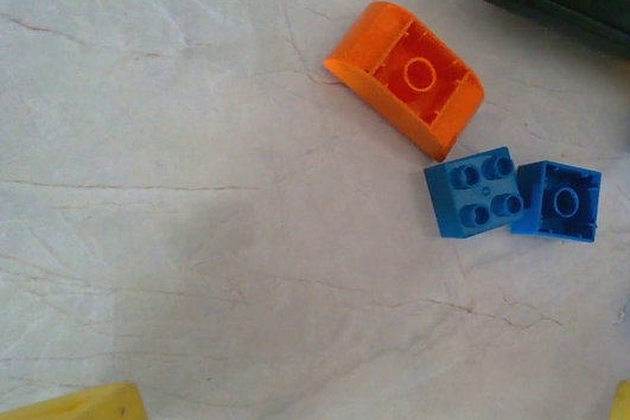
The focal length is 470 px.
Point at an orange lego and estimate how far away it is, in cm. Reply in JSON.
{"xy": [388, 57], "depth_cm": 17.4}
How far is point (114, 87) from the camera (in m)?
0.165
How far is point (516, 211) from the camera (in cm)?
19.0
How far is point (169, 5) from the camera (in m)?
0.170
